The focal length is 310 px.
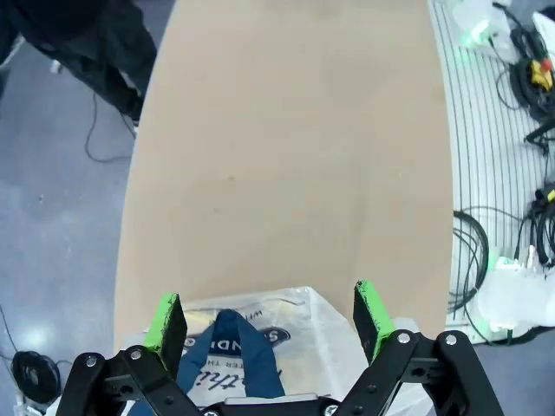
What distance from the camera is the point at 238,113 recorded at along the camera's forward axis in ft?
1.761

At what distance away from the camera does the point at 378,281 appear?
1.676 feet

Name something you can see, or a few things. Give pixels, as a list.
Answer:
- bag (261, 347)

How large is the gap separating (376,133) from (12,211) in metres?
1.235

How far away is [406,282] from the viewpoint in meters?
0.512

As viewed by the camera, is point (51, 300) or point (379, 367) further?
point (51, 300)

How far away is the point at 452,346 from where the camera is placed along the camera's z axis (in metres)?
0.090

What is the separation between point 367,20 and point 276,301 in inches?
24.10

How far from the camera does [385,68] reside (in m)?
0.561

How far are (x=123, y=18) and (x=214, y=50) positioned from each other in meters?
0.282

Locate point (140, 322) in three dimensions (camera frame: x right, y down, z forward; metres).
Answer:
(-0.249, 0.174, 0.487)

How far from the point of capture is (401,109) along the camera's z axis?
551 millimetres

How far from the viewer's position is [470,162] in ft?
2.023

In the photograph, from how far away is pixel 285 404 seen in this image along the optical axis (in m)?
0.078

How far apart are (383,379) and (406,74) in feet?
2.085

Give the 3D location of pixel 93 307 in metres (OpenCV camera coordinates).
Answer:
(-0.596, 0.265, 0.833)

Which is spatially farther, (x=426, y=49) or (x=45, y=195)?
(x=45, y=195)

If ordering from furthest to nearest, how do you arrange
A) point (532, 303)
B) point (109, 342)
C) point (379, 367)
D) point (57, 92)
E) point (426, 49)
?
point (57, 92), point (109, 342), point (426, 49), point (532, 303), point (379, 367)
